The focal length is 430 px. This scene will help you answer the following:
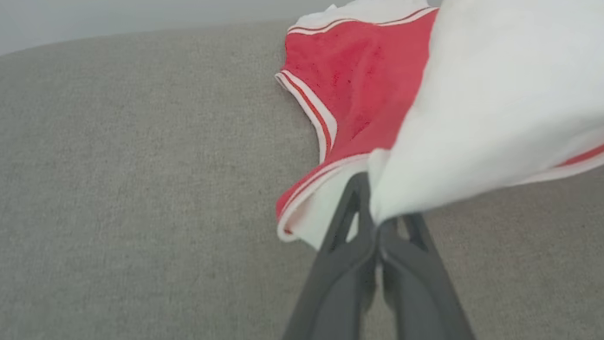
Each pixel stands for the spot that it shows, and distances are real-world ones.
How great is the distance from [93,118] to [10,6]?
39.5cm

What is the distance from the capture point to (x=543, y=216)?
0.809ft

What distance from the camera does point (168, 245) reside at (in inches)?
10.93

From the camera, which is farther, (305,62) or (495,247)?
(305,62)

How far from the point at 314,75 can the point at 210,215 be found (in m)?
0.136

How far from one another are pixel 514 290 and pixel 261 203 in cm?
16.0

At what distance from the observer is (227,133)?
322 millimetres

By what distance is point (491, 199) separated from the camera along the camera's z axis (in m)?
0.257

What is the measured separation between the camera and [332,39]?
365mm

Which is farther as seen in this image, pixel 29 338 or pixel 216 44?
pixel 216 44

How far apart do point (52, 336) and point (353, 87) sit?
23.3 centimetres

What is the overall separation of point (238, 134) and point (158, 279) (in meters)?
0.107

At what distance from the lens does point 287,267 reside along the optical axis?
25.7 cm

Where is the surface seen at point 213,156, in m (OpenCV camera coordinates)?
(-0.060, -0.010, 0.311)

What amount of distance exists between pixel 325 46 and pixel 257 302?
8.36 inches

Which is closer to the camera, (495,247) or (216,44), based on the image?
(495,247)

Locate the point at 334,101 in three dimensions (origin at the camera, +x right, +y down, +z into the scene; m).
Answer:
(0.024, -0.051, 0.320)

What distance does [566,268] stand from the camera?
0.230m

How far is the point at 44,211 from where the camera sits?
1.014ft

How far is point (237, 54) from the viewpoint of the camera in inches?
15.06

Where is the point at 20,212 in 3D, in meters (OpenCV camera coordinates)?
(-0.180, 0.026, 0.313)
